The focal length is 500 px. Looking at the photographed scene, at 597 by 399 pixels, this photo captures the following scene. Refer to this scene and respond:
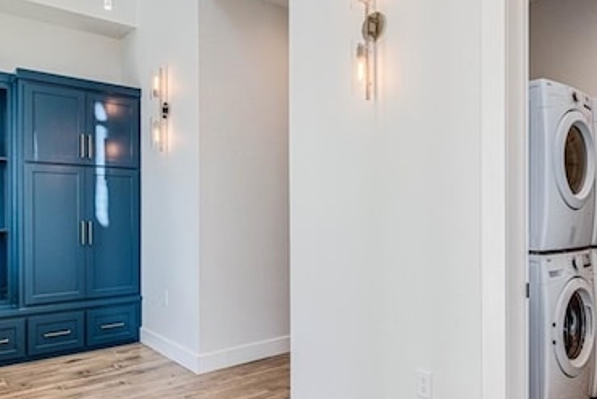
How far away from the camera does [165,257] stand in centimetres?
406

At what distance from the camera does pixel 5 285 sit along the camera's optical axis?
14.0ft

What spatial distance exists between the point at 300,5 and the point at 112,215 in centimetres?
253

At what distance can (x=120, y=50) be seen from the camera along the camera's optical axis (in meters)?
4.88

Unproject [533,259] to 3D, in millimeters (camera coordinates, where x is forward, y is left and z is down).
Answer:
(2576, -1206, 310)

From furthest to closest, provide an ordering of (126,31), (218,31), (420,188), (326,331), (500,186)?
(126,31), (218,31), (326,331), (420,188), (500,186)

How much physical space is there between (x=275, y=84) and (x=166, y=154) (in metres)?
1.04

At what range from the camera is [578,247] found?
9.44ft

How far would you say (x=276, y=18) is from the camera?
4.14m

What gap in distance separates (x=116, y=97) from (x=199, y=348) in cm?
225

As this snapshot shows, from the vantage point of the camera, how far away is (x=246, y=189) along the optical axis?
12.8ft

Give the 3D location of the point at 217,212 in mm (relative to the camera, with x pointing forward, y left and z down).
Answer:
(3710, 604, 101)

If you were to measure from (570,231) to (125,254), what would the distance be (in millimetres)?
3406

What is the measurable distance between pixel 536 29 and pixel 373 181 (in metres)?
2.63

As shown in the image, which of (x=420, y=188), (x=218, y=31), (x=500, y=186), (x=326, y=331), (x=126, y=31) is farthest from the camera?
(x=126, y=31)

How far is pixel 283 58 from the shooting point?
4.17 metres

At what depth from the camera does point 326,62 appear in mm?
2518

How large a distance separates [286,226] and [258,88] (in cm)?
113

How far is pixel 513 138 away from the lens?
1.76 m

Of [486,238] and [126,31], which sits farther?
[126,31]

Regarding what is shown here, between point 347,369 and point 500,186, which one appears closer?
point 500,186

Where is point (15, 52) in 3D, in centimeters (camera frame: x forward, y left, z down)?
(433, 241, -124)

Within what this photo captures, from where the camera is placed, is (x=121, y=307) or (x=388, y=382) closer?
(x=388, y=382)
